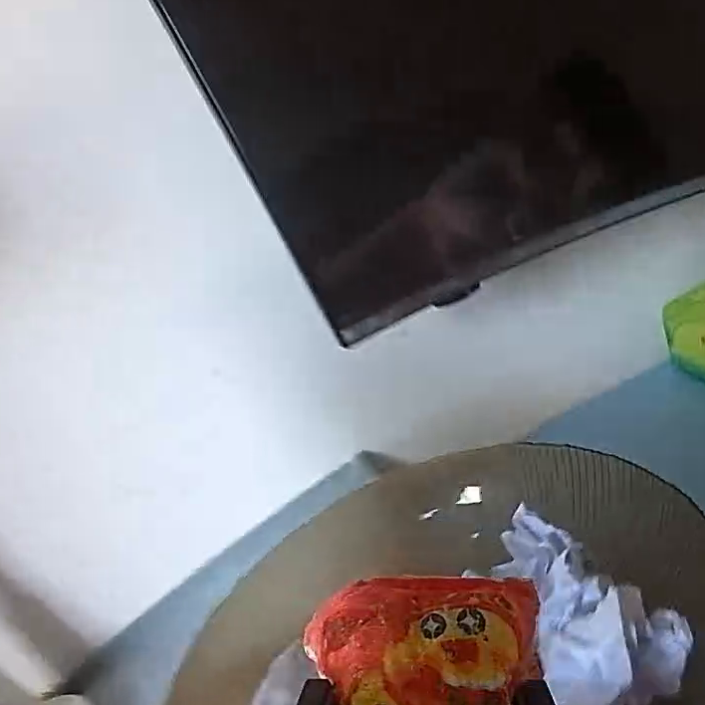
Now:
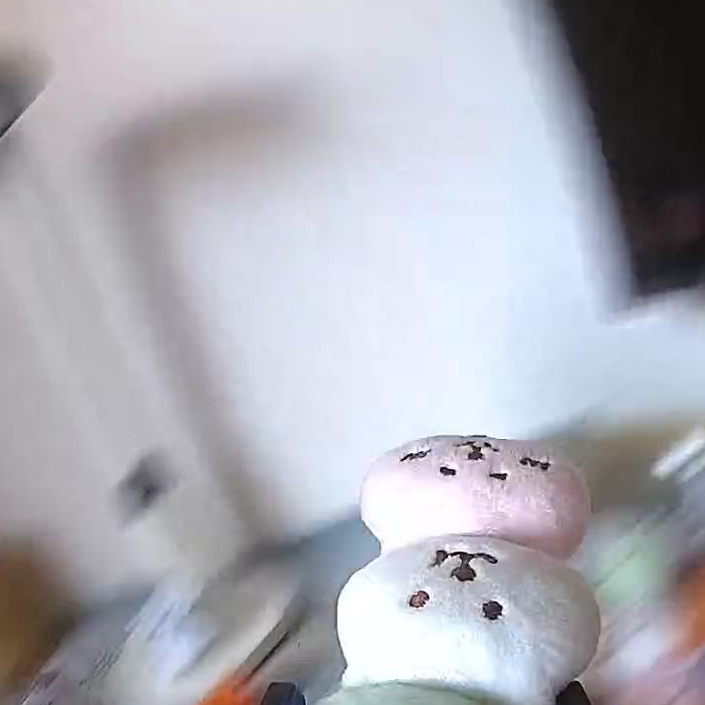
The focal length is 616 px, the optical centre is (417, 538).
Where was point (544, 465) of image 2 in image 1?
moved
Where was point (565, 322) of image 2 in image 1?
[317, 354]
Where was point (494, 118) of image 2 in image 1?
[177, 140]
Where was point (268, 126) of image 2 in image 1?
out of view
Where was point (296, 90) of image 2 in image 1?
out of view
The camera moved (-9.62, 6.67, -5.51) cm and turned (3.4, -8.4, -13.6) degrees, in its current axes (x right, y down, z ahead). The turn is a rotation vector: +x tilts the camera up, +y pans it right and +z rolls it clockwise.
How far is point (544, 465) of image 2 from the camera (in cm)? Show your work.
Match in image 1: it moved, so can't triangulate
Estimated depth ≈ 13.6 cm
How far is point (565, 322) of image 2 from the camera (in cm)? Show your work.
Match in image 1: (317, 354)
Lens distortion: too large to triangulate
Estimated depth ≈ 45.0 cm
